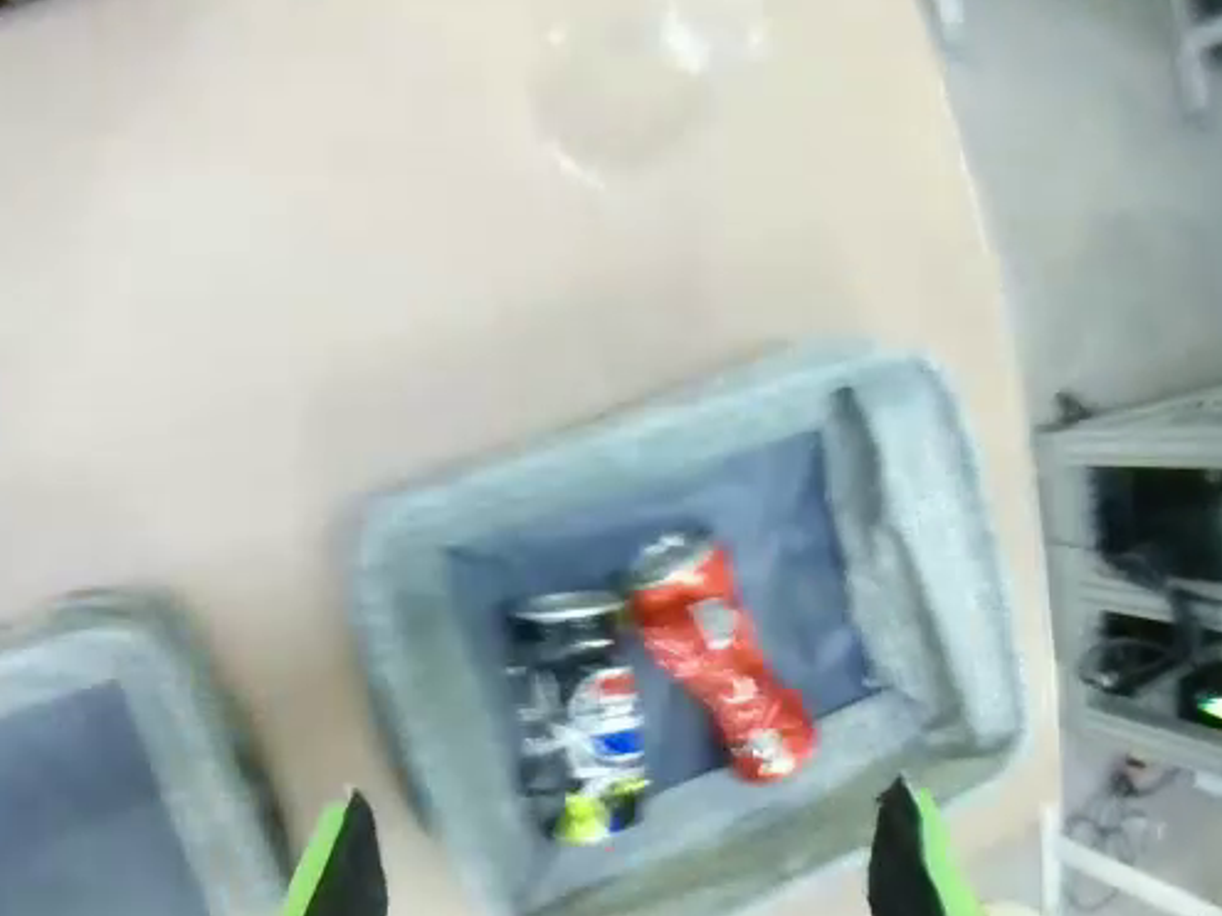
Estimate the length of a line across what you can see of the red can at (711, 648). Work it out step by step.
Actual size ≈ 12.9 cm
Edges: (655, 541), (779, 777)
Apparent size = √((779 − 655)² + (777 − 541)²) = 267 px
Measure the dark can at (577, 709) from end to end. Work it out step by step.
Actual size ≈ 11.4 cm
Edges: (565, 592), (591, 840)
Apparent size = √((591 − 565)² + (840 − 592)²) = 249 px
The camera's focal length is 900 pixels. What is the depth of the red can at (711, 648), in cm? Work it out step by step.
Depth = focal length × actual size ÷ apparent size = 900 × 12.9 ÷ 267 = 43.5 cm
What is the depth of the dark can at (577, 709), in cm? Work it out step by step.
Depth = focal length × actual size ÷ apparent size = 900 × 11.4 ÷ 249 = 41.2 cm
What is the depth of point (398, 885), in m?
0.422
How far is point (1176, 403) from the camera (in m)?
1.569
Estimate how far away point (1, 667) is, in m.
0.283
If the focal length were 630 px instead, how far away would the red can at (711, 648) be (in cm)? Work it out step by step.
Depth = focal length × actual size ÷ apparent size = 630 × 12.9 ÷ 267 = 30.4 cm
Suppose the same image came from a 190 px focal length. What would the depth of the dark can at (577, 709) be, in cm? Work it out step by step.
Depth = focal length × actual size ÷ apparent size = 190 × 11.4 ÷ 249 = 8.7 cm
